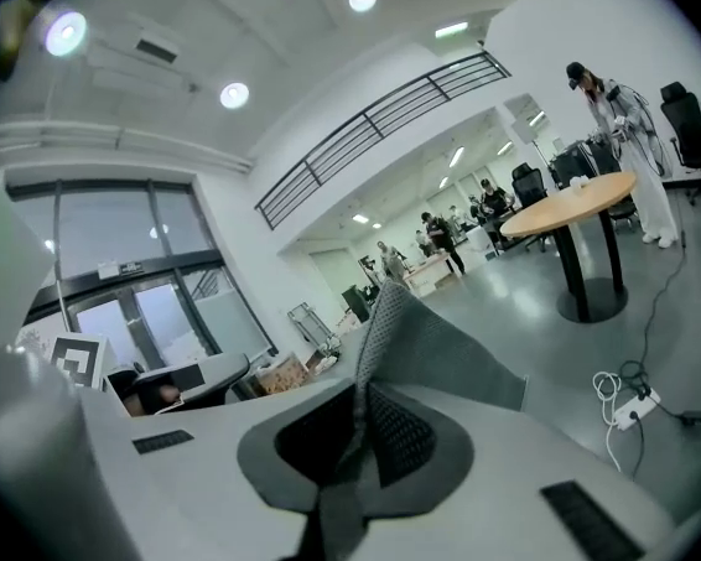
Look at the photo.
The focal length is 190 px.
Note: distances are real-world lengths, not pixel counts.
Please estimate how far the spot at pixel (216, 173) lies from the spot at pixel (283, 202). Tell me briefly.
Looks like 5.4 ft.
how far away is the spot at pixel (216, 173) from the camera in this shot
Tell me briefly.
The spot at pixel (216, 173) sits about 10.7 ft away.
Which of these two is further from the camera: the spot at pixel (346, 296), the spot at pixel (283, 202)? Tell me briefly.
The spot at pixel (346, 296), by depth.
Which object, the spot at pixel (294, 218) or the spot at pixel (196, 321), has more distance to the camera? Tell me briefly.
The spot at pixel (294, 218) is farther.
